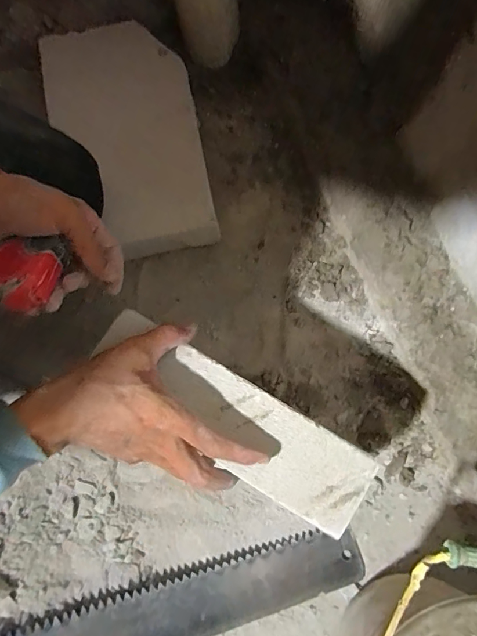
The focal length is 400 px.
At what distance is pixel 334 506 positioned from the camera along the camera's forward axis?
33.8 cm

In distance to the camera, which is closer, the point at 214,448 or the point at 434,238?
the point at 214,448

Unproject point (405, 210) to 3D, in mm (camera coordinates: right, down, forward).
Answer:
(219, -141, 529)

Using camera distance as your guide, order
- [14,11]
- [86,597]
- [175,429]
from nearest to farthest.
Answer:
[175,429]
[86,597]
[14,11]

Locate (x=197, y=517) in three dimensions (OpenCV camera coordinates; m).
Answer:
(-0.054, 0.262, 0.527)

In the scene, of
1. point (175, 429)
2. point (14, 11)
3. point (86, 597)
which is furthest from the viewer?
point (14, 11)

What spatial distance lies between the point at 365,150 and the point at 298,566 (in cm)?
55.2

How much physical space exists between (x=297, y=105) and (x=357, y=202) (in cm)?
18.7

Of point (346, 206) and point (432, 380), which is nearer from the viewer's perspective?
point (432, 380)

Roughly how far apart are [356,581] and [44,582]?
391 millimetres

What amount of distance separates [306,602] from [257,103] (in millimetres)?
712

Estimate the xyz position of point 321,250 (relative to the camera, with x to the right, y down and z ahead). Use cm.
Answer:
(12.2, -10.0, 59.4)

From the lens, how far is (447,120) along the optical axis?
426 mm

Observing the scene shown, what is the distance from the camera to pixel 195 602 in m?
0.485

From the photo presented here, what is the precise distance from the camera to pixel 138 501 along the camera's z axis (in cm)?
53.1

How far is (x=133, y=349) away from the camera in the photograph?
0.332 meters

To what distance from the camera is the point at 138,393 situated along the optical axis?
1.029 feet

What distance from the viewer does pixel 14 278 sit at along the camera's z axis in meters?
0.295

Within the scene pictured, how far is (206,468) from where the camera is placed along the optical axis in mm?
333

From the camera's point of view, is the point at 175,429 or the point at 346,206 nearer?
the point at 175,429

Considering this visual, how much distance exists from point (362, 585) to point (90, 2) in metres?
0.893

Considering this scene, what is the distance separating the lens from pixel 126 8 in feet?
1.996

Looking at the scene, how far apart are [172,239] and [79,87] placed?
9.76 inches
